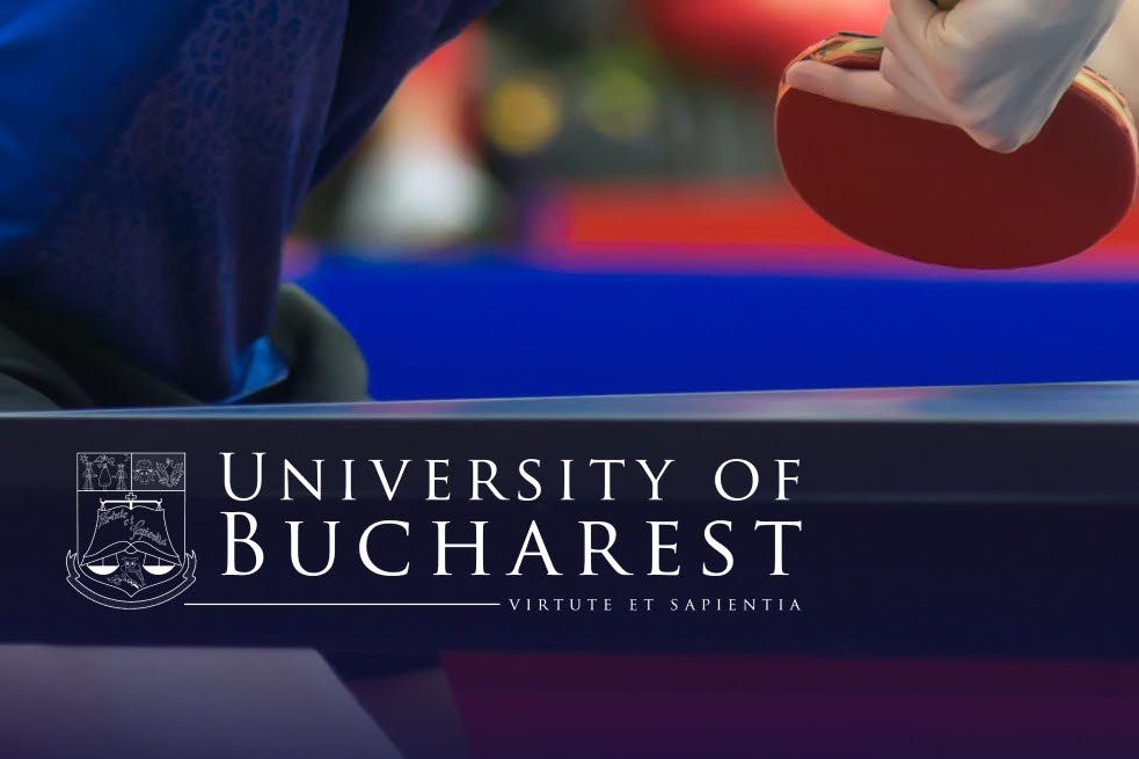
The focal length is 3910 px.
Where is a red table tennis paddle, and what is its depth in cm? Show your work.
Pixel: (947, 163)
Opposite edges: (778, 101), (1130, 202)
Apparent span = √((1130 - 778)² + (202 - 101)²) = 366 px
Real span ≈ 15.6 cm
Distance from the camera = focal length × real span / apparent span = 3910 × 15.6 / 366 = 166.7 cm
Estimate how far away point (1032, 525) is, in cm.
137.4
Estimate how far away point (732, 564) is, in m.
1.388
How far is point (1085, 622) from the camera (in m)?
1.371
